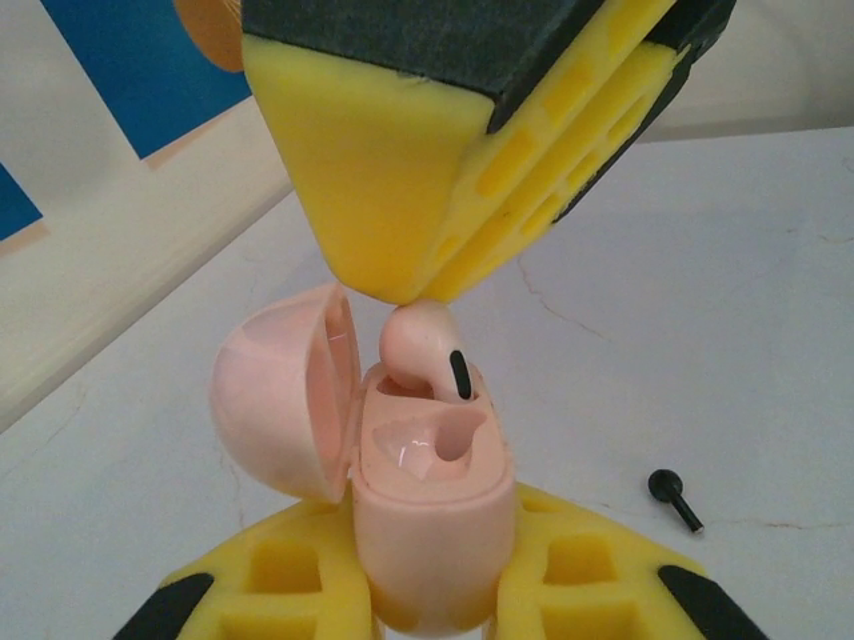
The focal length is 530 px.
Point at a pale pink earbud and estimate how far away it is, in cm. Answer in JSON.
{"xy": [422, 356], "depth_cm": 8.0}
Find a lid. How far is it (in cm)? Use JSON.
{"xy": [286, 370], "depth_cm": 6.0}
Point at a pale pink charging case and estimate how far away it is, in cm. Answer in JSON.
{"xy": [429, 460], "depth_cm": 6.8}
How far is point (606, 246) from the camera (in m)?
0.44
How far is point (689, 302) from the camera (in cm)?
36.2
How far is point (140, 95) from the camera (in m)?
0.59
